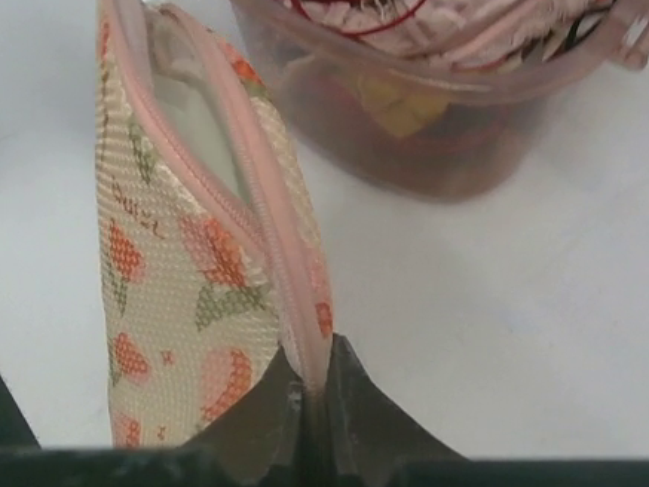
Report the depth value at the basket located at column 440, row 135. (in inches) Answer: It's 16.4 in away.
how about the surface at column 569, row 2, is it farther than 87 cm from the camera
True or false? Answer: False.
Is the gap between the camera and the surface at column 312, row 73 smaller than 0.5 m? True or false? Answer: True.
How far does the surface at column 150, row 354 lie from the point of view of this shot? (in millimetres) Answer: Its depth is about 182 mm.
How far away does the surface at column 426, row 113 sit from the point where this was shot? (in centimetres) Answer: Close to 40.7 cm.
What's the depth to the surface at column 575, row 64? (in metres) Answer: Close to 0.308 m.
